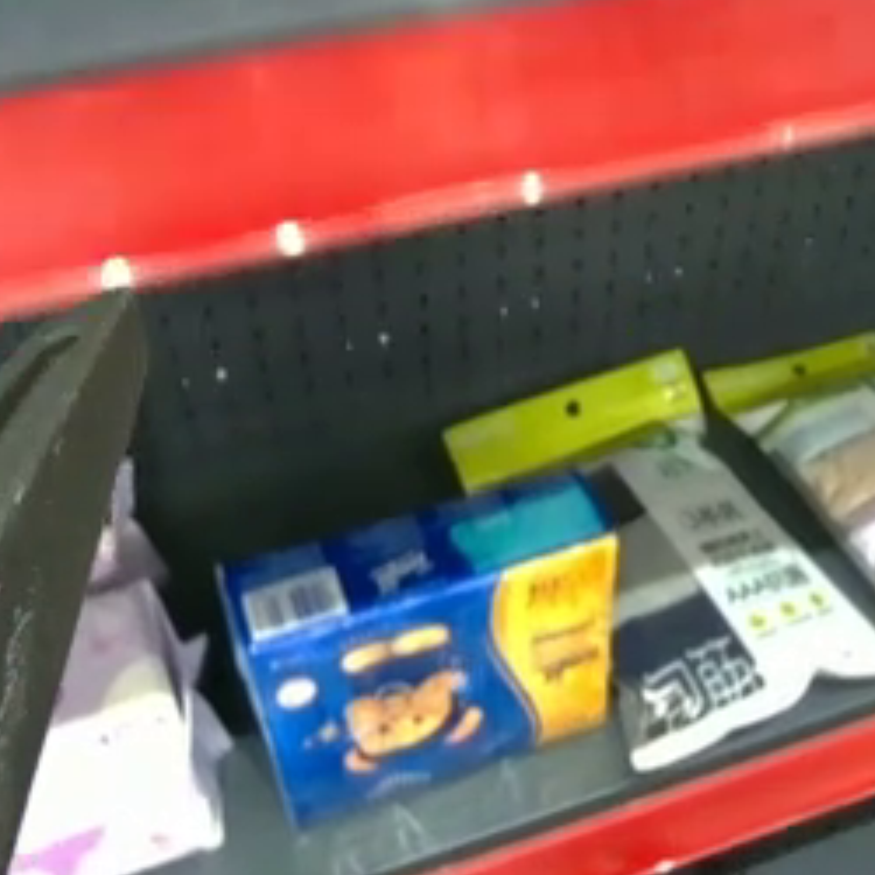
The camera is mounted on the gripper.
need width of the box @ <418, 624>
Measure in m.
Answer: 0.156
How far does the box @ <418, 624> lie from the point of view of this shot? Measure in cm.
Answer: 47.4
